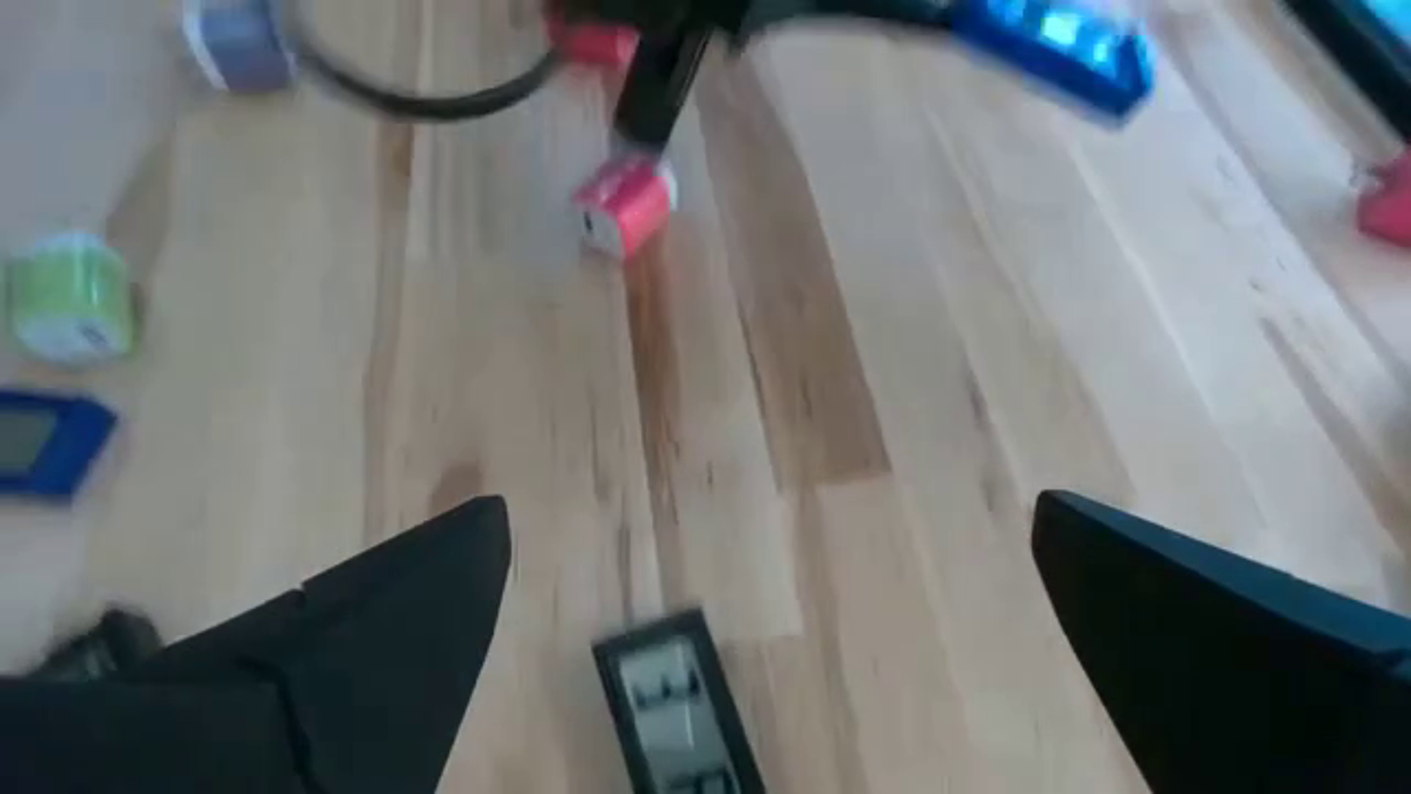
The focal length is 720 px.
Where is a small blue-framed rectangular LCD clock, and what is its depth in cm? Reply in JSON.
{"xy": [56, 426], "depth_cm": 23.2}
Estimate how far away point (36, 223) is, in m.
0.29
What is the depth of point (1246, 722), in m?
0.07
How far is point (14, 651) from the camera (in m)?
0.21
